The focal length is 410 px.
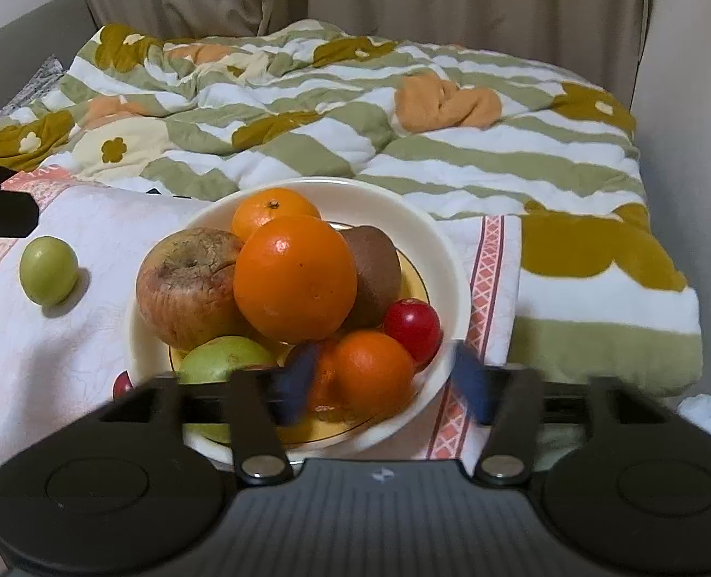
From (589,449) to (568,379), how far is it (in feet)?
1.13

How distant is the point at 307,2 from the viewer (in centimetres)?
112.8

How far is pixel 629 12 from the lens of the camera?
2.402 ft

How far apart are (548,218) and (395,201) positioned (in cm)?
27.0

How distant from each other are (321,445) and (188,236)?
0.423 feet

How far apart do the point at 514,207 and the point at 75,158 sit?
0.92 meters

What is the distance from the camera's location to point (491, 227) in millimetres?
303

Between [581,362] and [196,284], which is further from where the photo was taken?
[581,362]

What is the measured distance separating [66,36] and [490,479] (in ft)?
6.42

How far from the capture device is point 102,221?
1.099ft

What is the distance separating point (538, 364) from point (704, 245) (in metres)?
0.52

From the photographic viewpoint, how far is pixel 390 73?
34.27 inches

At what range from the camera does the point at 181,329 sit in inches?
7.40

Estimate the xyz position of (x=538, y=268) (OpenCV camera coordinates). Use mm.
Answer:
(186, -19, 389)

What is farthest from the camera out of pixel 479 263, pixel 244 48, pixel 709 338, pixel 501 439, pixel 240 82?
pixel 244 48

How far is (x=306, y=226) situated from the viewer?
0.18m

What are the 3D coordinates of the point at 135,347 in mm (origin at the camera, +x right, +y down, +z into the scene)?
(-125, 35, 207)

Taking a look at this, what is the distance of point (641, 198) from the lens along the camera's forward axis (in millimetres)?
531

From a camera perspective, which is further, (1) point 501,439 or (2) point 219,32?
(2) point 219,32

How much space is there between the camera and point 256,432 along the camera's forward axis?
0.07 m

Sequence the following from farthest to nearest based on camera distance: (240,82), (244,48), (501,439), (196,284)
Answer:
1. (244,48)
2. (240,82)
3. (196,284)
4. (501,439)

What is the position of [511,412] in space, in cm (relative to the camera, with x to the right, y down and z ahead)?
(3.1, 2.5, 7.5)

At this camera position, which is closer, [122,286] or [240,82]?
[122,286]
